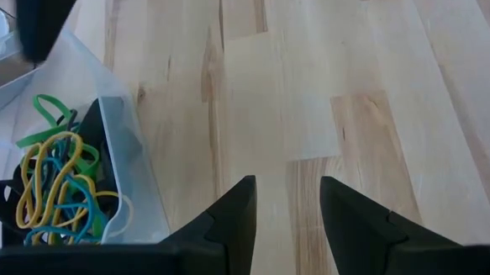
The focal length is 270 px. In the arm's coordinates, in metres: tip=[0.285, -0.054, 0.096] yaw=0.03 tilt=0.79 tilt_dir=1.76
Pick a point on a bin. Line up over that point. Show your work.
Bin: at (132, 166)
Where the gripper would land: (300, 221)
Gap right in the picture ≈ -0.141 m
Gap up in the picture ≈ 0.048 m
Picture right, in the arm's axes = (cos(yaw), sin(yaw)) = (cos(0.03), sin(0.03)) = (1.000, 0.030)
Picture up, in the arm's axes = (-sin(yaw), cos(yaw)) = (-0.030, 1.000)
Move = gap right × picture right + gap up × picture up = -0.141 × (1.000, 0.030) + 0.048 × (-0.030, 1.000) = (-0.142, 0.044) m
Target = tip + move = (0.285, -0.054) + (-0.142, 0.044) = (0.143, -0.010) m
Length of the move = √((-0.142)² + 0.044²) = 0.149 m
Lined up to begin with (within 0.02 m)? 0.149 ≥ 0.02, so no
